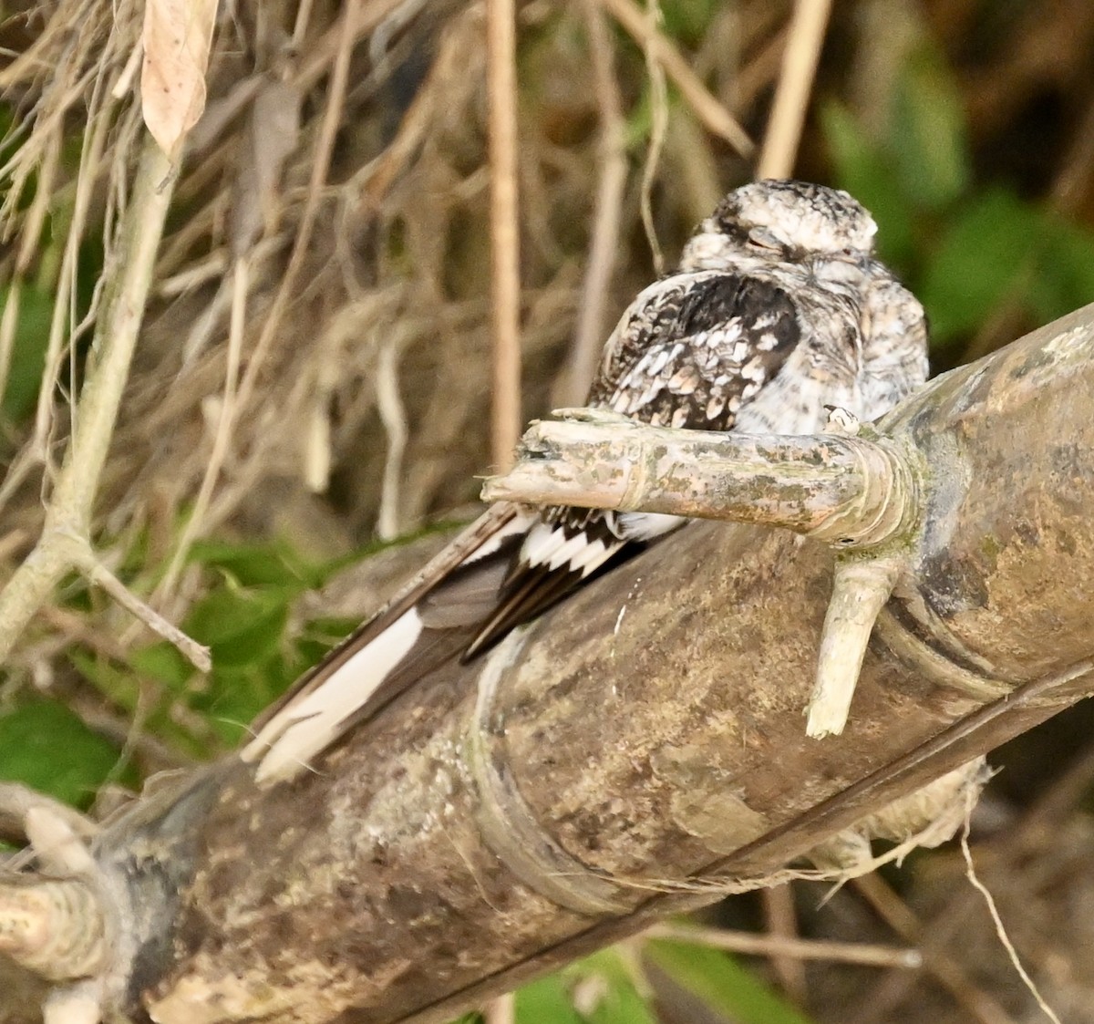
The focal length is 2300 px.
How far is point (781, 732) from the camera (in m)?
0.73
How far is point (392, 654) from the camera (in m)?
0.86
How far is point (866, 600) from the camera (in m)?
0.66
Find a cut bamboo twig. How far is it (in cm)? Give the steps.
Position in the image: (748, 491)
Edge pixels: (535, 426), (903, 570)
Size in pixels = sqrt((903 - 535)^2 + (570 - 426)^2) = 395 px
Physical size: about 10.8 cm
Depth = focal length * physical size / size in pixels = 2300 * 10.8 / 395 = 62.9 cm
